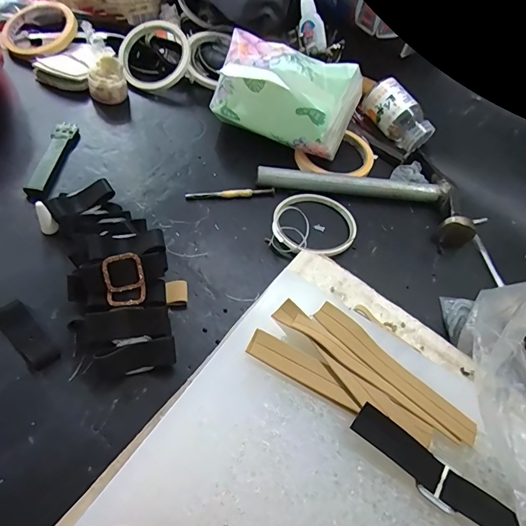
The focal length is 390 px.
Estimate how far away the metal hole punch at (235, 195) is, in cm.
41.3
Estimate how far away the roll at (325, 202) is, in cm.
39.8
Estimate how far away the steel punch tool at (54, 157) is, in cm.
40.5
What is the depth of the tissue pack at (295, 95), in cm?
43.9
